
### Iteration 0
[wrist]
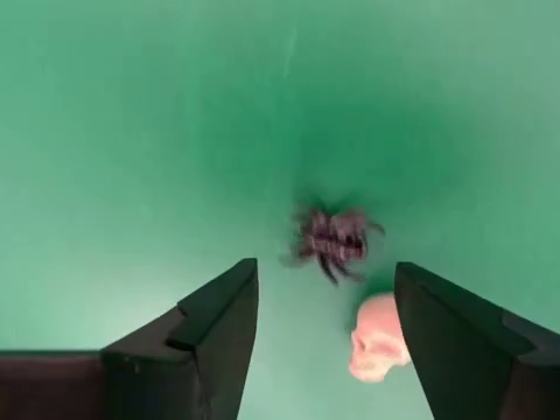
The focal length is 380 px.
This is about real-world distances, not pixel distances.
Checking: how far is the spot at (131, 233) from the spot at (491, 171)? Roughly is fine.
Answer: ~118 mm.

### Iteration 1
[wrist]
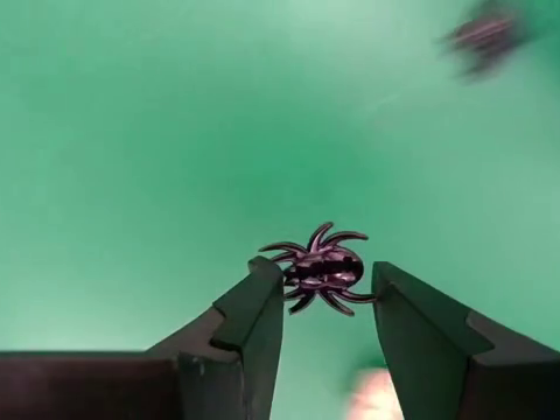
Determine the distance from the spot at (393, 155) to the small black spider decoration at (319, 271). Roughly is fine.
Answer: ~78 mm.
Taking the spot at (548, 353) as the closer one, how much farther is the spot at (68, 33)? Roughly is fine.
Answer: ~85 mm.
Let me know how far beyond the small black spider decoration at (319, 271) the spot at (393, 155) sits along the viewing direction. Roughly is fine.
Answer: ~58 mm.
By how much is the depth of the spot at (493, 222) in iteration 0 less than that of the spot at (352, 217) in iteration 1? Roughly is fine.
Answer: 47 mm.
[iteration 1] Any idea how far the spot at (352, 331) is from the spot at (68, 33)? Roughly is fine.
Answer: ~168 mm.
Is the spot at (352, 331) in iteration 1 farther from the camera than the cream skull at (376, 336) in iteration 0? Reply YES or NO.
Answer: YES.
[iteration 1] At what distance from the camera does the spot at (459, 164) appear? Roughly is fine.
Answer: ~152 mm.
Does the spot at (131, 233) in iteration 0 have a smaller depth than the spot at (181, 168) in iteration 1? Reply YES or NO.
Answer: YES.
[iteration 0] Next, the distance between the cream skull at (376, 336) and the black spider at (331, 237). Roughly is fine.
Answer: ~35 mm.
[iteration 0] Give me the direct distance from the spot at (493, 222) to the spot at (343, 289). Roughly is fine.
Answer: ~53 mm.
